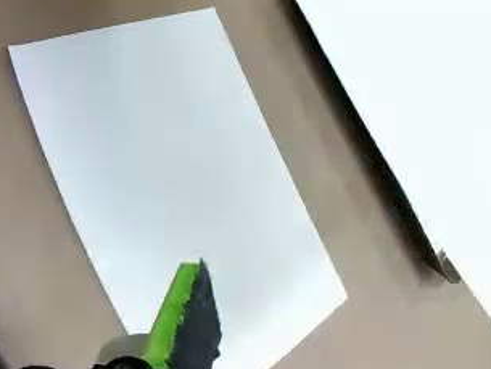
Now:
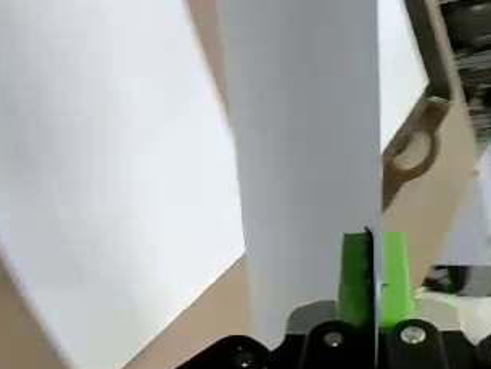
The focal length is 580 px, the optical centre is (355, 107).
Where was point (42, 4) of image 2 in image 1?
[141, 105]
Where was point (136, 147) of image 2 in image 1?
[225, 218]
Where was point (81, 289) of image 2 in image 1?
hidden
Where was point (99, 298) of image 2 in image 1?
hidden
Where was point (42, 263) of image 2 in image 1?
[149, 307]
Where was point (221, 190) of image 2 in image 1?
[303, 258]
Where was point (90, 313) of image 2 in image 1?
hidden
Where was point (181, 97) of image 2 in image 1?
[261, 180]
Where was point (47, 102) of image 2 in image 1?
[149, 180]
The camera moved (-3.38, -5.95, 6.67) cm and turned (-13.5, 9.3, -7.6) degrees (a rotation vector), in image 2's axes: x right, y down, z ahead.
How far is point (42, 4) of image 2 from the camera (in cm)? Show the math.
In image 1: (141, 105)
Lens distortion: too large to triangulate
Depth: about 30.6 cm
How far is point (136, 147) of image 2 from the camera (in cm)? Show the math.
In image 1: (225, 218)
Lens distortion: too large to triangulate
Depth: about 35.6 cm
